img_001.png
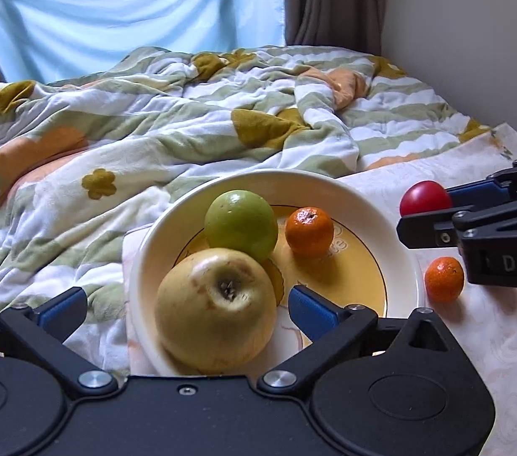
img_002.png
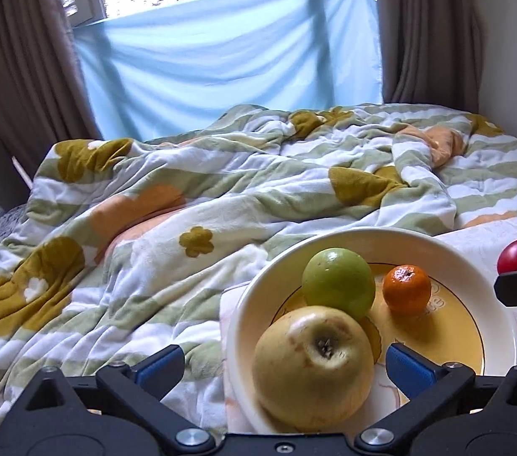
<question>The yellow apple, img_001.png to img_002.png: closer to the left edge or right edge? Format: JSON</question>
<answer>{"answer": "right edge"}</answer>
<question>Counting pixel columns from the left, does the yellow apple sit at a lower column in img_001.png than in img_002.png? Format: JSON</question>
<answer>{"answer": "yes"}</answer>
